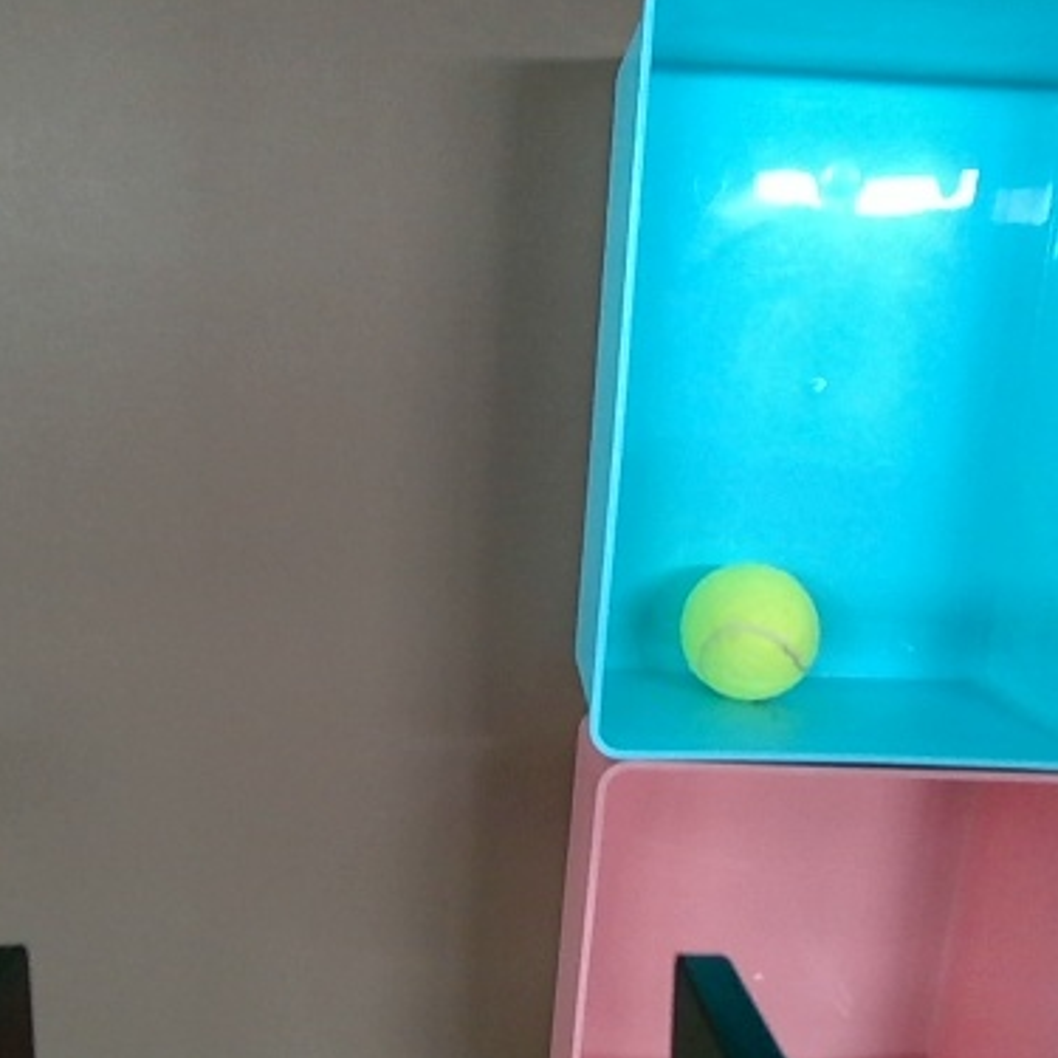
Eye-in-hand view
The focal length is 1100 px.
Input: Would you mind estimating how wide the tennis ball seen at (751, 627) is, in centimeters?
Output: 6.4 cm
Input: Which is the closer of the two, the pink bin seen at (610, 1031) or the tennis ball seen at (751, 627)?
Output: the tennis ball
